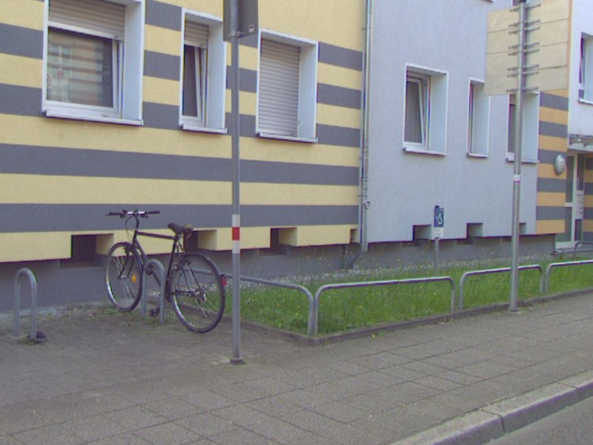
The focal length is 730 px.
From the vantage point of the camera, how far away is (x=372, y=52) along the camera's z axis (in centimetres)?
1124

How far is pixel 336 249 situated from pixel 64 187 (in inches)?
197

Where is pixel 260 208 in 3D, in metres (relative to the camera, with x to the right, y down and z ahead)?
(-0.49, -0.17, 9.54)

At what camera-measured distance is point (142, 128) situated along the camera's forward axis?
794cm

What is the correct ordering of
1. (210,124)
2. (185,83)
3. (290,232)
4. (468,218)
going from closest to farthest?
(210,124), (185,83), (290,232), (468,218)

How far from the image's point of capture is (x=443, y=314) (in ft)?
26.7

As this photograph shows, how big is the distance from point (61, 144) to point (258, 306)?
2554 mm

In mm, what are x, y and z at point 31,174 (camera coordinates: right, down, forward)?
(-2601, -447, 6851)

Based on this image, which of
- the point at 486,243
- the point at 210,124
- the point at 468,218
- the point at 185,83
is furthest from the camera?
the point at 486,243

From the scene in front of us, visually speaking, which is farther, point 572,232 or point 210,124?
point 572,232

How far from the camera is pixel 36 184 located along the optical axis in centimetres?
689

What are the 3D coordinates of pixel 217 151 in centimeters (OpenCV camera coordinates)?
(-98, -84, 891)

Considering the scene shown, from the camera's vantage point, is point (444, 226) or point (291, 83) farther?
point (444, 226)

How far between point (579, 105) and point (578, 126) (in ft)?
1.41

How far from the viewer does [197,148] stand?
8.61 m

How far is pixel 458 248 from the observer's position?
13781 millimetres

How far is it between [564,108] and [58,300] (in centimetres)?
1226

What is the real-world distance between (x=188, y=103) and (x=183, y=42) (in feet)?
3.61

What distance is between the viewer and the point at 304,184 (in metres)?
10.3

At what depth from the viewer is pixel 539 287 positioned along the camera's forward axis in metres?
10.5

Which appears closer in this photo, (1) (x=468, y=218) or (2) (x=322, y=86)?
(2) (x=322, y=86)

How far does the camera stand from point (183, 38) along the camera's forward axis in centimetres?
831

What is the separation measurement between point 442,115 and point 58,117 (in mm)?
7798
